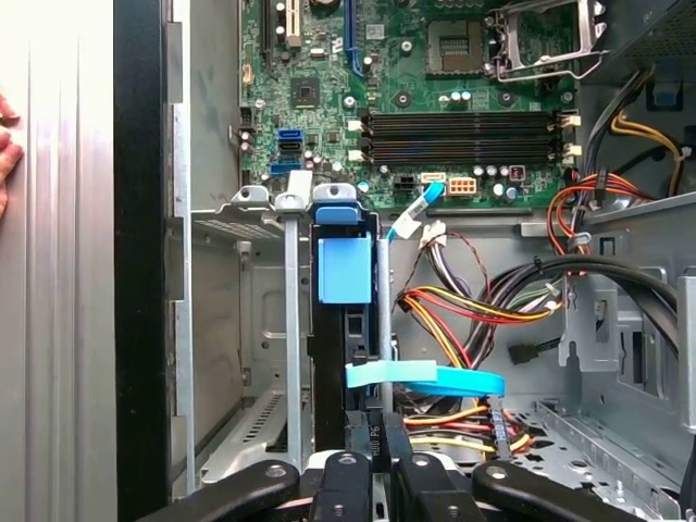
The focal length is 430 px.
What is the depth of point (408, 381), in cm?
16.2
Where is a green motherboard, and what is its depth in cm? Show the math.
Location: (426, 51)
Endpoints: (241, 104), (574, 104)
Apparent size = 574 - 241 = 333 px
Real size: about 24.3 cm
Distance = focal length * real size / apparent size = 430 * 24.3 / 333 = 31.4 cm
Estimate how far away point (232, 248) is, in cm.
30.8
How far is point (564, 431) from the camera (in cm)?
26.5
